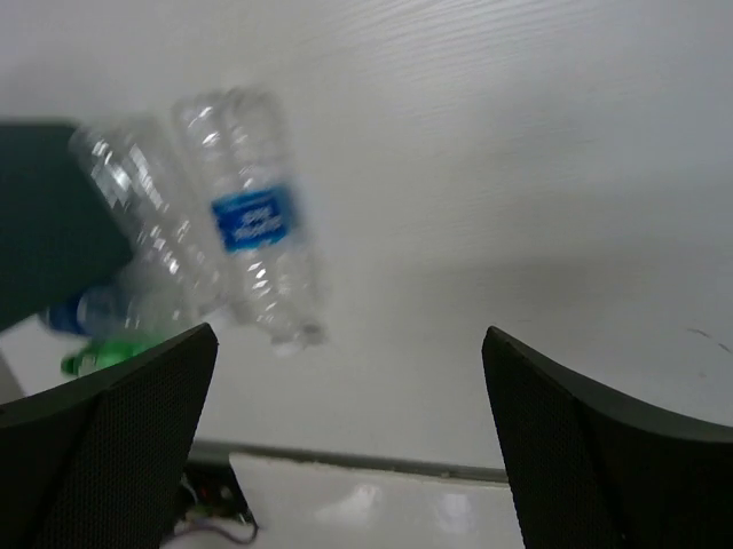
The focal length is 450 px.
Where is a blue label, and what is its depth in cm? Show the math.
Pixel: (253, 220)
Opposite edges: (217, 226), (289, 212)
Apparent span = sqrt((289 - 217)**2 + (226 - 212)**2) = 73 px
True span ~ 6.0 cm
Distance from the camera = focal length * true span / apparent span = 450 * 6.0 / 73 = 37.0 cm
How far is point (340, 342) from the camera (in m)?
0.436
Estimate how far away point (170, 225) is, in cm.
45.2
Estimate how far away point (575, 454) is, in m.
0.082
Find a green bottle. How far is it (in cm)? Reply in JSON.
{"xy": [100, 355], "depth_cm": 50.2}
